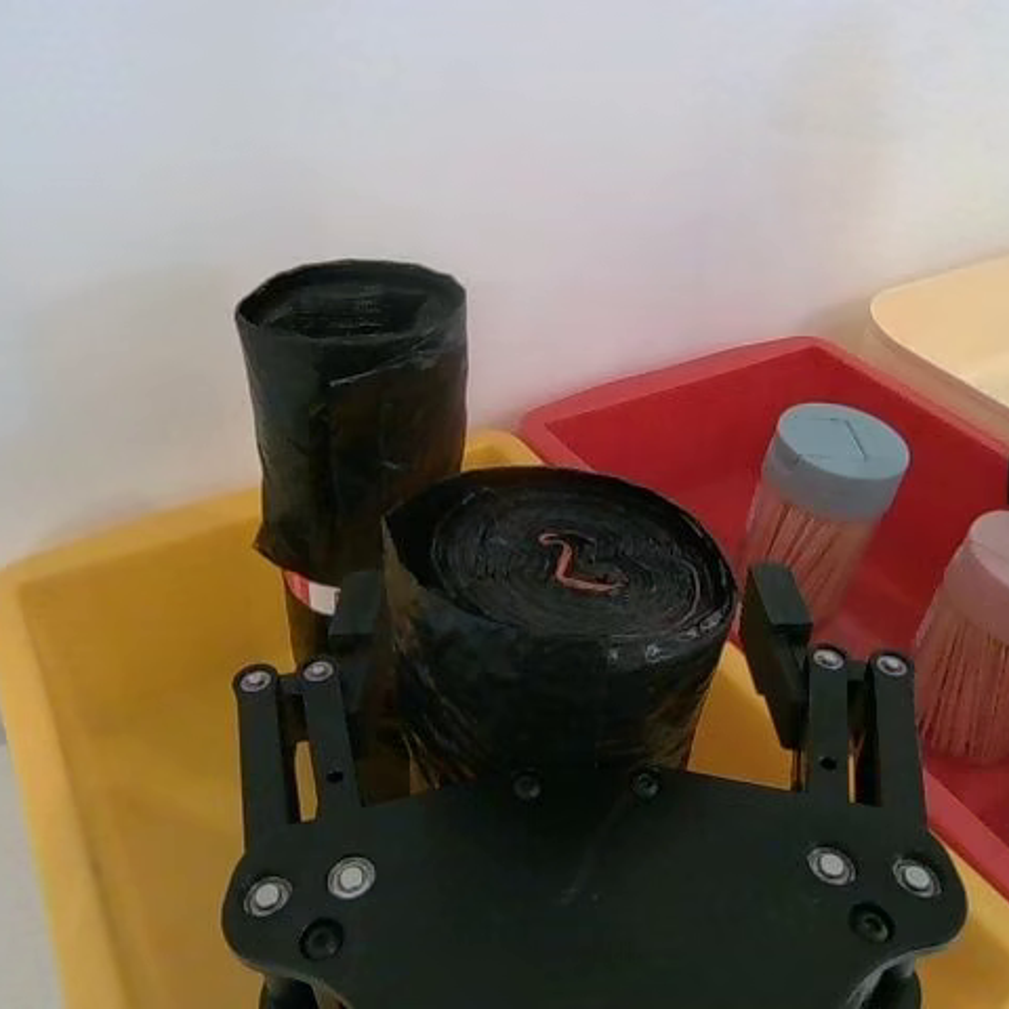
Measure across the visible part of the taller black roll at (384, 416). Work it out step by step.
Real size ≈ 4.7 cm
Opposite edges: (254, 429), (466, 409)
Size in pixels = sqrt((466 - 254)^2 + (429 - 409)^2) = 213 px
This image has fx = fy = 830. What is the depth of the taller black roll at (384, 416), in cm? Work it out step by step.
Depth = focal length * real size / size in pixels = 830 * 4.7 / 213 = 18.3 cm
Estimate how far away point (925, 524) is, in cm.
37.2
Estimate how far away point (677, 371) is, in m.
0.38
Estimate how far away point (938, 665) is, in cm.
29.0
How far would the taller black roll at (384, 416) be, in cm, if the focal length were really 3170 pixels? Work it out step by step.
Depth = focal length * real size / size in pixels = 3170 * 4.7 / 213 = 69.9 cm
